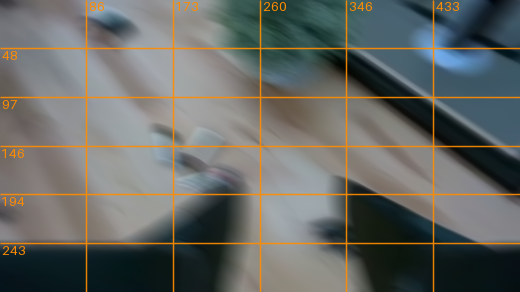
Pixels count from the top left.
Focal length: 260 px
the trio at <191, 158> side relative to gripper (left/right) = left
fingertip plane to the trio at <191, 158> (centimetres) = 16
